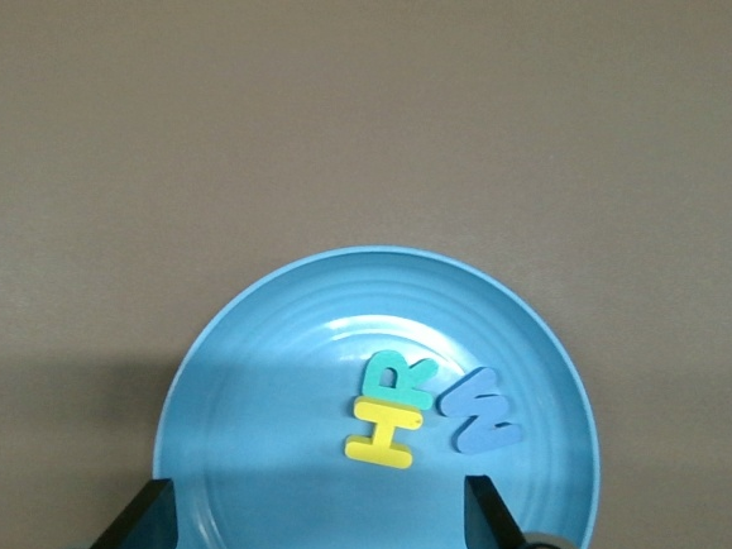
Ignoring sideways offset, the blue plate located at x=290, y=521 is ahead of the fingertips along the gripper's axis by 59 mm.
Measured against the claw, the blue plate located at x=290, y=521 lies left.
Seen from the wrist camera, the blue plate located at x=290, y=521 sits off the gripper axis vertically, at 48 mm down.
